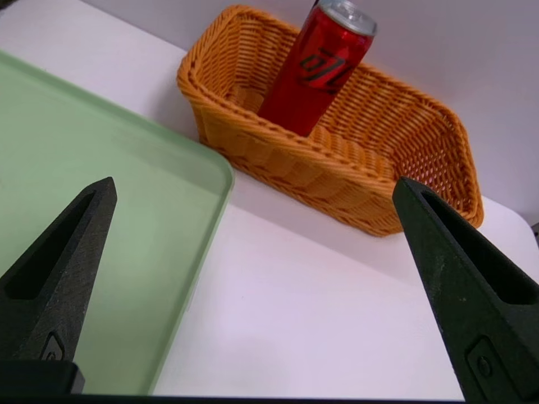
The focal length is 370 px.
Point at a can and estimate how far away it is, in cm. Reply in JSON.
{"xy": [337, 34], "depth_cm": 27.5}
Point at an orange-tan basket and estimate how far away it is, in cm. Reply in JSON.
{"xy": [387, 135], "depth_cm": 44.1}
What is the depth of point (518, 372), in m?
0.07
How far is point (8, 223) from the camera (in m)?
0.27
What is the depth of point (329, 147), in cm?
43.0
